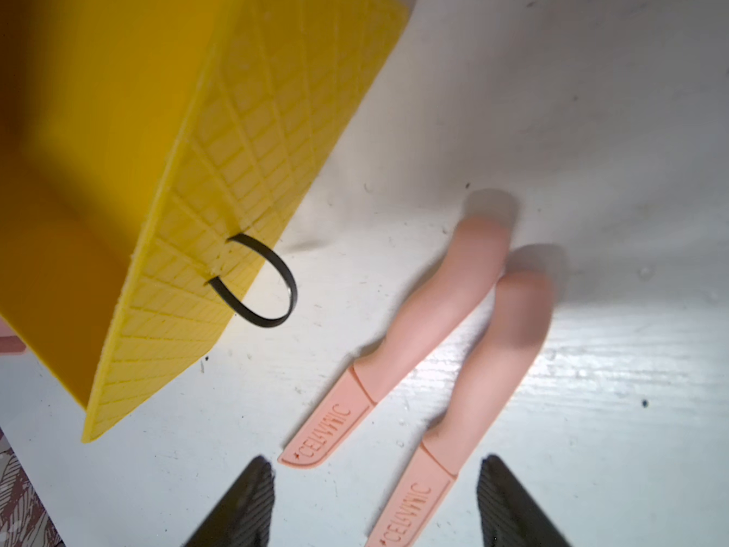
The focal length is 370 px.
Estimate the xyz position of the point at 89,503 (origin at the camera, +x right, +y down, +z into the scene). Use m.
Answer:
(-0.276, 0.215, 0.375)

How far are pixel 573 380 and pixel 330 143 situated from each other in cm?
11.1

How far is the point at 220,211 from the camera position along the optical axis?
0.322 ft

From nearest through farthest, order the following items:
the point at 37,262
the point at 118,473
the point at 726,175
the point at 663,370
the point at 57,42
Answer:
the point at 726,175
the point at 663,370
the point at 57,42
the point at 37,262
the point at 118,473

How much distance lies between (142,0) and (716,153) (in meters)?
0.19

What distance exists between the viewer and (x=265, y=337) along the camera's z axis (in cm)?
18.1

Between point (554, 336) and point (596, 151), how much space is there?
0.06m

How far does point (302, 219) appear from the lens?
0.486 feet

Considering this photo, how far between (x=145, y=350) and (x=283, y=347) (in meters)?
0.07

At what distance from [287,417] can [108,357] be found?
0.352 feet

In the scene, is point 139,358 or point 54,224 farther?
point 54,224

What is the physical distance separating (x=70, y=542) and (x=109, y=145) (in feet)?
1.72

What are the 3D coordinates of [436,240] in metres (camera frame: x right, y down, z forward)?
(0.025, -0.011, 0.127)

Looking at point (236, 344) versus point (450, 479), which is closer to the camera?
point (450, 479)

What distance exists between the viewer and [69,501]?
407 millimetres

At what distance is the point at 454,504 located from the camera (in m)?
0.16

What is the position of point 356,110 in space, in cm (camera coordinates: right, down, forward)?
(-0.3, -5.1, 12.2)

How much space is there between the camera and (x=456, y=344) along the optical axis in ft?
0.45

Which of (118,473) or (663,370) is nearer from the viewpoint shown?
(663,370)

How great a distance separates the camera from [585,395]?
0.12m

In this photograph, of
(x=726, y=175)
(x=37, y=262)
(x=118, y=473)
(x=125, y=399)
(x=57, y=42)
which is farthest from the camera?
(x=118, y=473)

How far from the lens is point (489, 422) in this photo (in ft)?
0.45

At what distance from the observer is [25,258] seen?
0.19 meters
